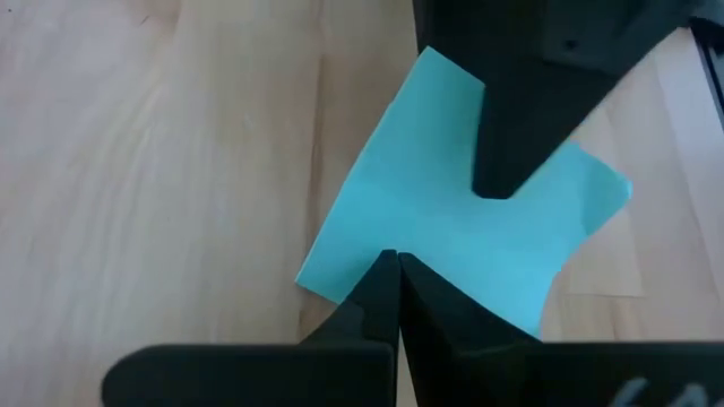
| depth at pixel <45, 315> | 0.068 m |
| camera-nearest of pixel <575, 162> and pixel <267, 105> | Pixel <267, 105> |
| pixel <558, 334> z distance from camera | 0.105 m |
